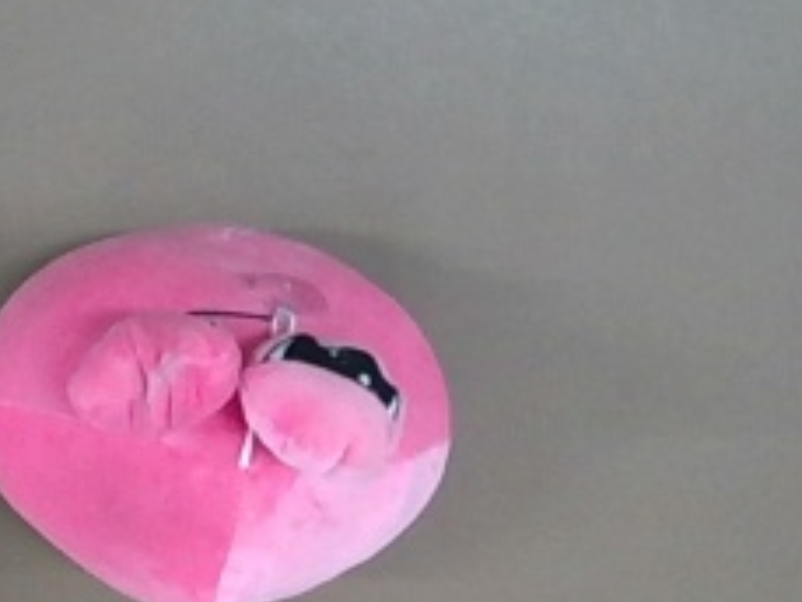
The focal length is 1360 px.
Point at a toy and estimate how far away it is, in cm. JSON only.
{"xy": [215, 411], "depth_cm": 46.5}
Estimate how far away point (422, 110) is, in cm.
59.3
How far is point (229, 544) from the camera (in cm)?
47.4
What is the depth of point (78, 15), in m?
0.587
